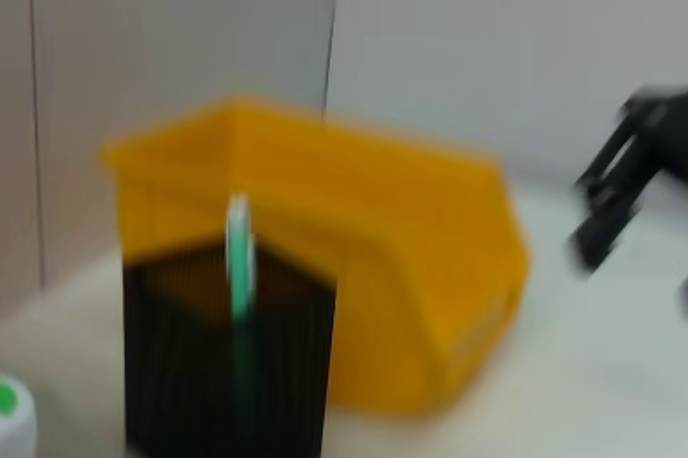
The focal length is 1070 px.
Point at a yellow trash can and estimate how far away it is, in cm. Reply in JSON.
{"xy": [387, 209], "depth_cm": 65.4}
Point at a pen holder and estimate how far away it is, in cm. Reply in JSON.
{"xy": [223, 395], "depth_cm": 47.4}
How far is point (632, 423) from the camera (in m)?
0.612
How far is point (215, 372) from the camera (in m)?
0.466
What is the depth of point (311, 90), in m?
0.969
